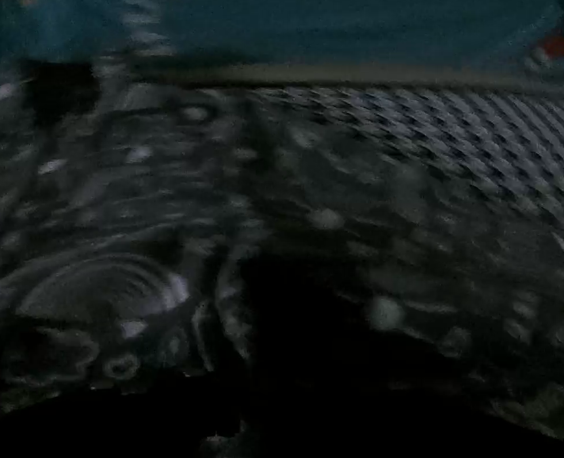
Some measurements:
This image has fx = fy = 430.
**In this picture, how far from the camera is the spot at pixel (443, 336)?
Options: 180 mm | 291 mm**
180 mm

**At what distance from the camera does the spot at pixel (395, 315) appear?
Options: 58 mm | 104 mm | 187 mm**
187 mm

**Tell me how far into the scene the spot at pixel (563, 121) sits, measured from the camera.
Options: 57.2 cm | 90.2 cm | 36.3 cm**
36.3 cm

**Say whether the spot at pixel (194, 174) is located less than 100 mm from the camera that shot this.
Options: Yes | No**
No

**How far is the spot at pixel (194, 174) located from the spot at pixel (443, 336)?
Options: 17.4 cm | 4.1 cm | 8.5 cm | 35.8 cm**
17.4 cm

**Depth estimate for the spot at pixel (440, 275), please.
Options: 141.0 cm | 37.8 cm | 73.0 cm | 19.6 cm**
19.6 cm

